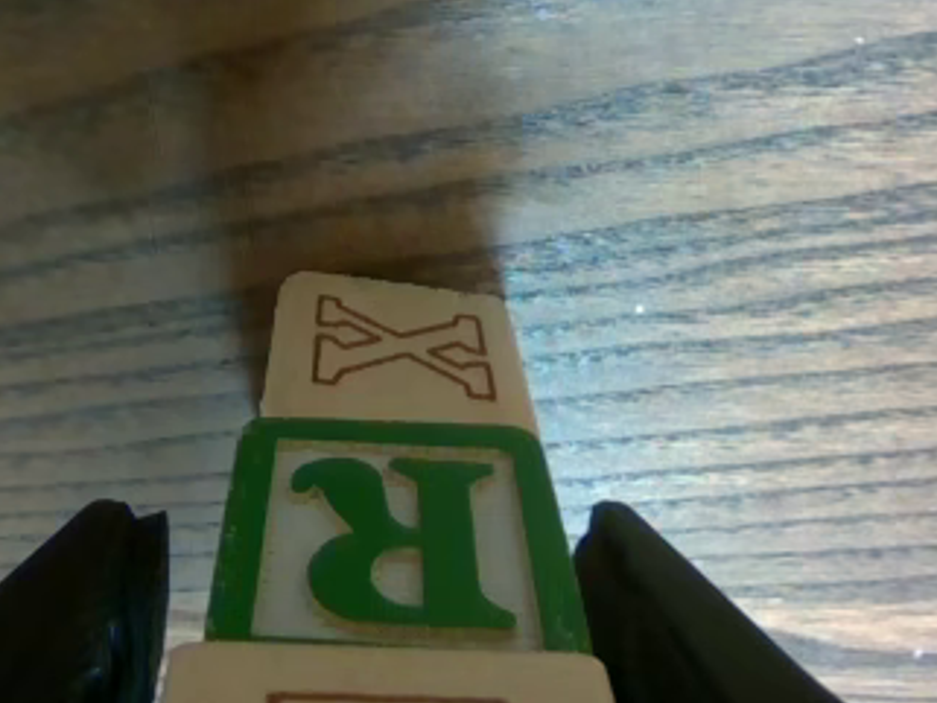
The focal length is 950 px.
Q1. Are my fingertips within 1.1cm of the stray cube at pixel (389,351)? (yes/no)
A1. no

